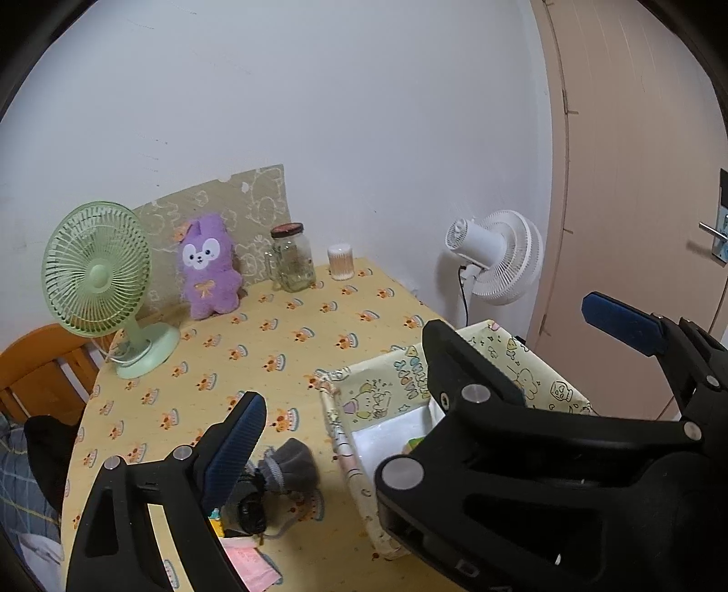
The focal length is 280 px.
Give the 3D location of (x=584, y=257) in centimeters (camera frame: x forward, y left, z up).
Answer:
(85.4, -87.6, 24.6)

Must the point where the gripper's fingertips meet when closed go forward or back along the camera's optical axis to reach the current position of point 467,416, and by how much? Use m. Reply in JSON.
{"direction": "back", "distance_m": 0.073}

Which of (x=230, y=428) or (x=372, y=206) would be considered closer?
(x=230, y=428)

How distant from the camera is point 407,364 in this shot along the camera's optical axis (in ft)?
0.857

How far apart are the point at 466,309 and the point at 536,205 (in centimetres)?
63.8

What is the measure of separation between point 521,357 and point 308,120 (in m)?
0.647

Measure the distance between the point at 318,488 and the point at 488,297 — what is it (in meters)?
0.673

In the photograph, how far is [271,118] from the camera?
49.3 centimetres

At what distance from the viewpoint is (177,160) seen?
1.459ft

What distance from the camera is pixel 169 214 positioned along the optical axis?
0.494 metres

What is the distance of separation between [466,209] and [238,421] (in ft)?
3.026

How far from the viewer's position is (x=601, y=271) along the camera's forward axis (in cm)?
78.9

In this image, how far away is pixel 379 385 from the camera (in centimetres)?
25.9

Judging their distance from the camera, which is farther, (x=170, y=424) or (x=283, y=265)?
(x=283, y=265)

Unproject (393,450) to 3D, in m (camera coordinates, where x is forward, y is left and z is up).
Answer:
(0.263, -0.027, -0.134)

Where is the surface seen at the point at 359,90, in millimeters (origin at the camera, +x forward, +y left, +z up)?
(531, 19, 569)

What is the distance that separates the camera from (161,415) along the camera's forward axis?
318 millimetres

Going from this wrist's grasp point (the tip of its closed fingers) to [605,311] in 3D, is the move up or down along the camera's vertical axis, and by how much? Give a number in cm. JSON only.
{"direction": "up", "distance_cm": 3.8}

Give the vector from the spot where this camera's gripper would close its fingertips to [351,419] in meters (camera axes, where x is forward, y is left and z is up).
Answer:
(0.138, 0.016, -0.066)

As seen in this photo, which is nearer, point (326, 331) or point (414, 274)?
point (326, 331)

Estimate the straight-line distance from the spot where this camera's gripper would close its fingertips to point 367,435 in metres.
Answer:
0.171

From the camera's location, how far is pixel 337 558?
17.6 centimetres

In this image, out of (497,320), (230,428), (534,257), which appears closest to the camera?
(230,428)

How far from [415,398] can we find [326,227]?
53.1cm

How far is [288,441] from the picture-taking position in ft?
0.830

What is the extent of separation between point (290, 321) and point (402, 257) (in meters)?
0.444

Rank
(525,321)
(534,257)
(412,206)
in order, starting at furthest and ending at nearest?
(525,321) → (412,206) → (534,257)
